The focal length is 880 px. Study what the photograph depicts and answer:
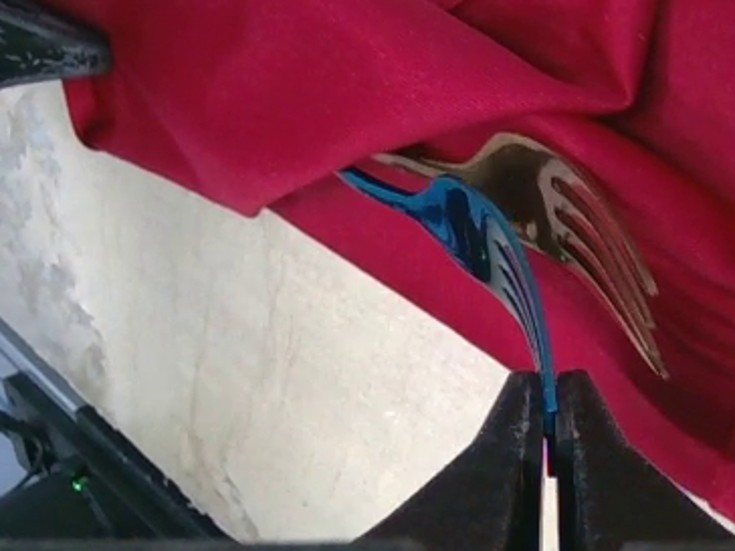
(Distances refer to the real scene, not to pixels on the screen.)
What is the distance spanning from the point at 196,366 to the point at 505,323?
19.3 centimetres

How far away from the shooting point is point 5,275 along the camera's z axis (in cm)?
49.9

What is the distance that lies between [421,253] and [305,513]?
164 mm

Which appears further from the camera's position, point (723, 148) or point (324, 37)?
point (324, 37)

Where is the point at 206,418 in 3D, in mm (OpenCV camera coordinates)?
(-61, 57, 369)

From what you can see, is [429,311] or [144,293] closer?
[429,311]

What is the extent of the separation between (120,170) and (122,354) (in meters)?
0.104

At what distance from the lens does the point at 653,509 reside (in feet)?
0.269

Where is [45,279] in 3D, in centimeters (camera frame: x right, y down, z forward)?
(-14.7, 0.2, 45.4)

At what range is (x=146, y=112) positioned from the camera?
26.1 centimetres

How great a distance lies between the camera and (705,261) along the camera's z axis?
5.20 inches

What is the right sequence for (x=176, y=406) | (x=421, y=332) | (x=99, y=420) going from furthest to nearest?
(x=99, y=420) → (x=176, y=406) → (x=421, y=332)

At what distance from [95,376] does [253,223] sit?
0.677 feet

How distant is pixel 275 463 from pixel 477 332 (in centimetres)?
16.0

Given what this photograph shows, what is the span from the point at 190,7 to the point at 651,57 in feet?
0.391

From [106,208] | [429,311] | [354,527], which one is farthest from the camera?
[106,208]

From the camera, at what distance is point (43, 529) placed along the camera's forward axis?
17.69 inches

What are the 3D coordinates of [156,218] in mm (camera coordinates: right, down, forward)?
(-72, -20, 333)

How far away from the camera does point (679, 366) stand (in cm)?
14.2

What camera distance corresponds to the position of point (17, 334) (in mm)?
527

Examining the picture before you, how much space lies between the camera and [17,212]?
1.461 feet

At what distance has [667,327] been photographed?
0.142 metres

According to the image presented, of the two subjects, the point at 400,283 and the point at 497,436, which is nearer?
the point at 497,436
